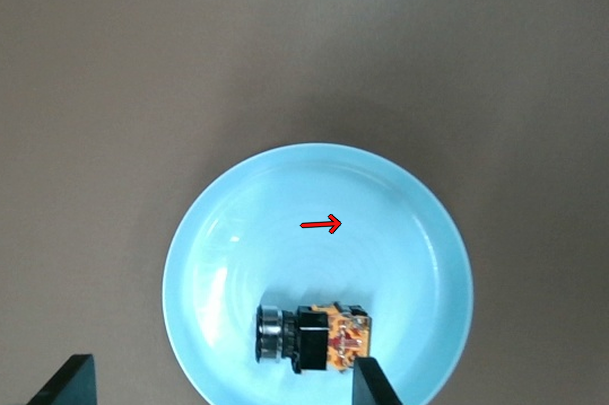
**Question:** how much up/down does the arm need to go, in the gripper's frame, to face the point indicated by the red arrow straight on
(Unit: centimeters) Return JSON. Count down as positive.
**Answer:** {"down_cm": -4.7}

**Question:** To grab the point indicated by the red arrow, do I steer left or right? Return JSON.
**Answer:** {"estimate": "right"}

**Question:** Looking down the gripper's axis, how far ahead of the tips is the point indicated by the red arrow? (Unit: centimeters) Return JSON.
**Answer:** {"estimate_cm": 11.4}

